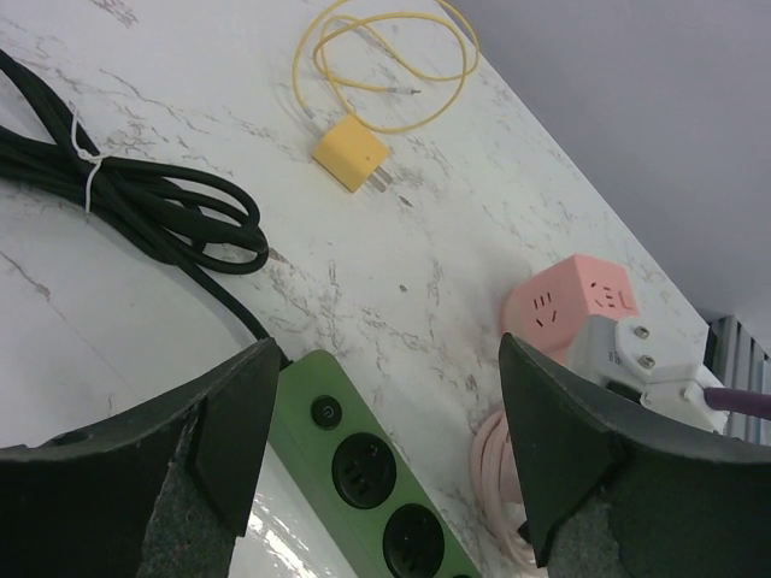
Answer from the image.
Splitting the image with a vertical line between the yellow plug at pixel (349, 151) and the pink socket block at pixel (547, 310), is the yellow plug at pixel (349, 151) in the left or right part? left
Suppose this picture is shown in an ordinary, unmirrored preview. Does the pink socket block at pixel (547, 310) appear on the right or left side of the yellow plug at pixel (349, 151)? right
